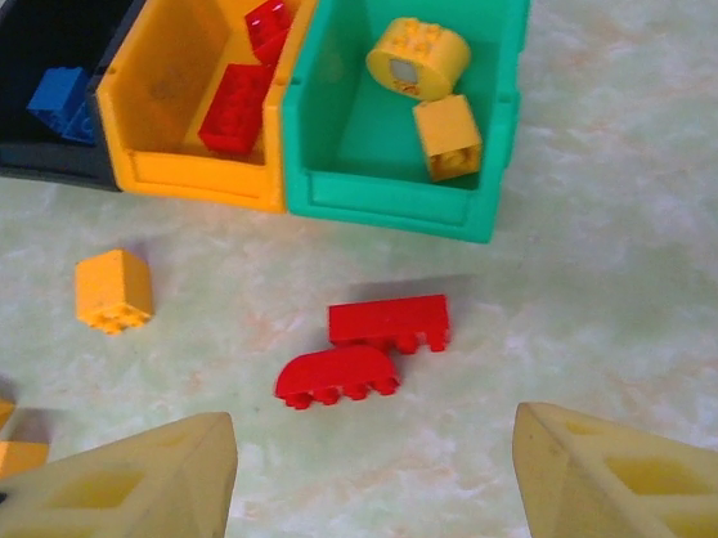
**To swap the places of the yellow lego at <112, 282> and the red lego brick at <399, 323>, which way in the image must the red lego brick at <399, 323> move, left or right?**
left

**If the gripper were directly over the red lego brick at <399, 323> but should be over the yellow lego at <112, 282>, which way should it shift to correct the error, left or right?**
left

